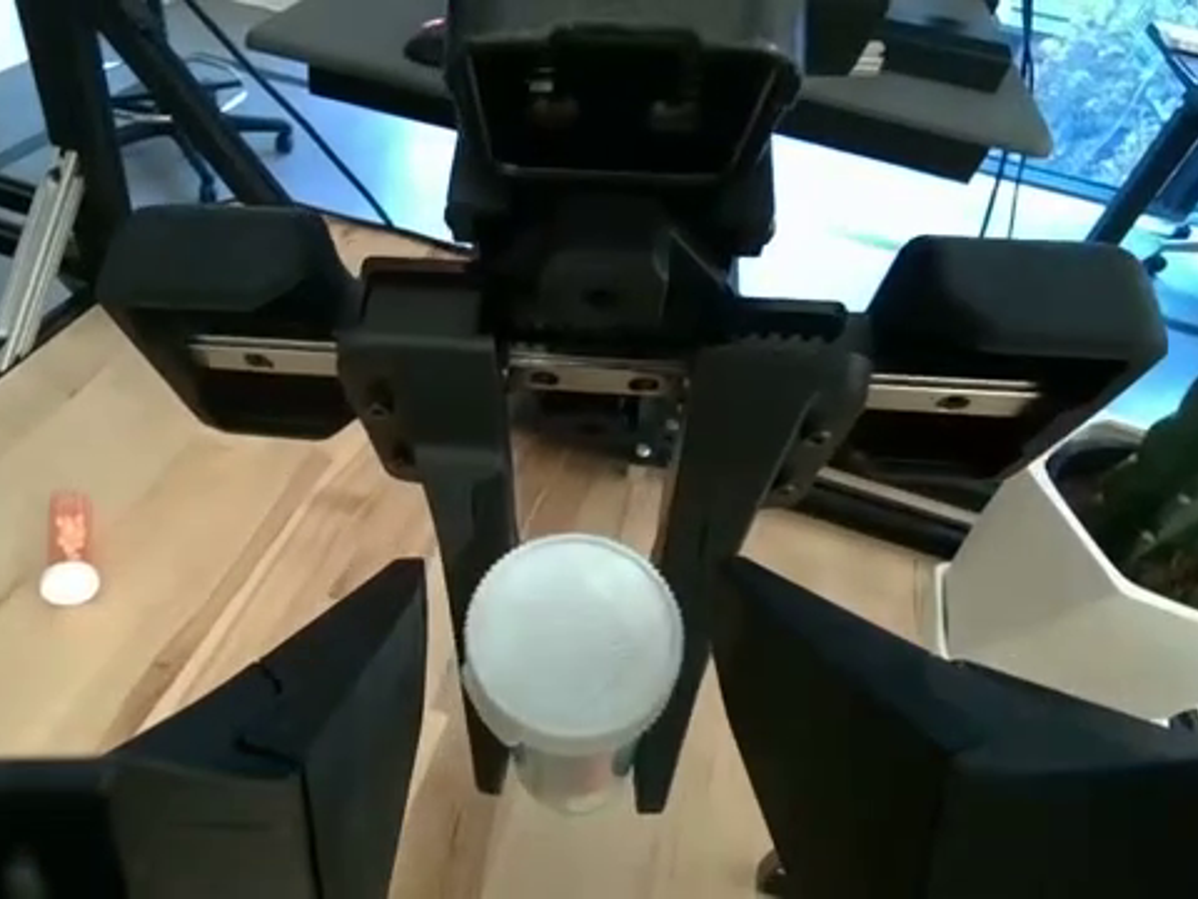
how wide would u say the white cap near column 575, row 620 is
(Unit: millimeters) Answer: 26 millimetres
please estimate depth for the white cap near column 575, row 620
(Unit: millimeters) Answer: 95 millimetres
